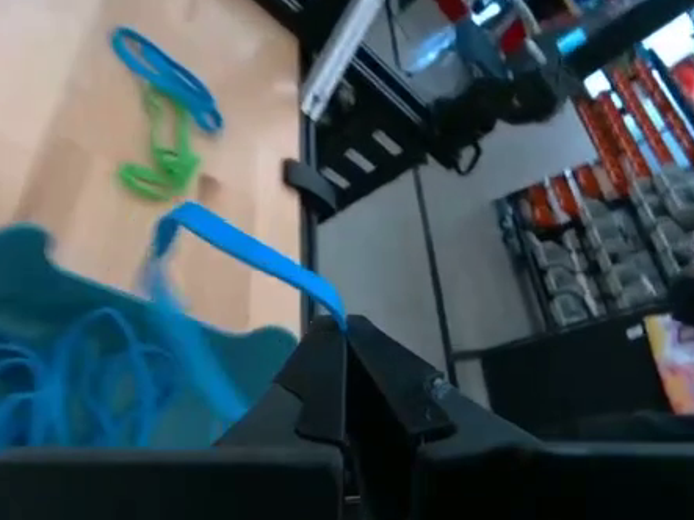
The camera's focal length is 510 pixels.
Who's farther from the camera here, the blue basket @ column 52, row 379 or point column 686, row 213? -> point column 686, row 213
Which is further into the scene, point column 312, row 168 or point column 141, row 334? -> point column 312, row 168
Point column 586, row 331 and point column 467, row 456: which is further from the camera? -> point column 586, row 331
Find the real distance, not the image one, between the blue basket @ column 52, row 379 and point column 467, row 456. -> 0.195 meters
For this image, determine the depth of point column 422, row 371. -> 0.079 meters
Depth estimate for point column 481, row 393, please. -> 2.198 meters
